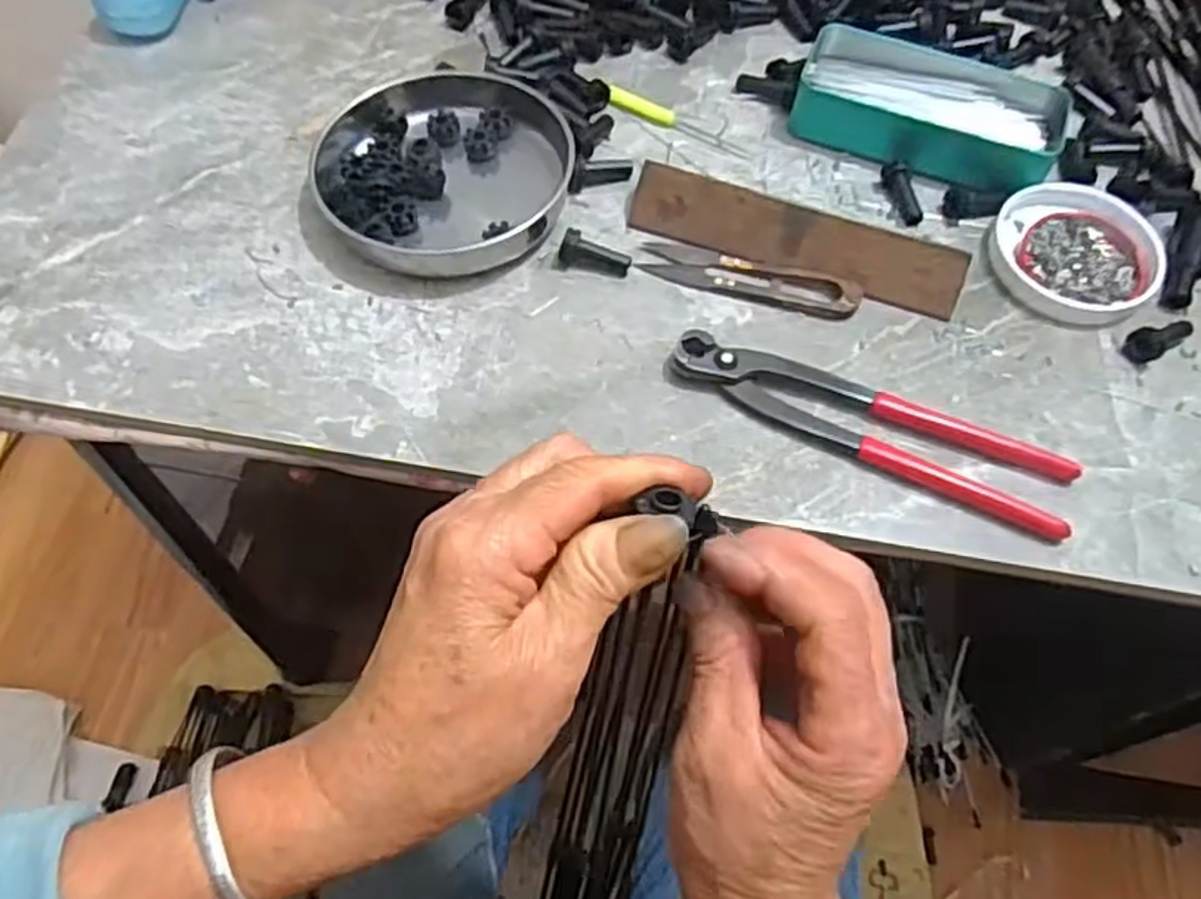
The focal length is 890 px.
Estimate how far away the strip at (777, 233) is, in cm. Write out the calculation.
Opposite edges: (633, 192), (963, 289)
Actual size ≈ 18.4 cm
Size in the image = √((963 − 633)² + (289 − 192)²) = 344 px
Distance = focal length × actual size ÷ size in the image = 890 × 18.4 ÷ 344 = 47.6 cm
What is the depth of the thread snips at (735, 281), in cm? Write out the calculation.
Opposite edges: (639, 248), (861, 299)
Actual size ≈ 12.2 cm
Size in the image = √((861 − 639)² + (299 − 248)²) = 228 px
Distance = focal length × actual size ÷ size in the image = 890 × 12.2 ÷ 228 = 47.6 cm
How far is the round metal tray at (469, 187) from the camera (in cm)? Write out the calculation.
Opposite edges: (307, 171), (574, 171)
Actual size ≈ 14.8 cm
Size in the image = 574 − 307 = 267 px
Distance = focal length × actual size ÷ size in the image = 890 × 14.8 ÷ 267 = 49.3 cm
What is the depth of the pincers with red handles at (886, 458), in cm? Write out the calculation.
Opposite edges: (667, 358), (1070, 525)
Actual size ≈ 21.0 cm
Size in the image = √((1070 − 667)² + (525 − 358)²) = 436 px
Distance = focal length × actual size ÷ size in the image = 890 × 21.0 ÷ 436 = 42.9 cm
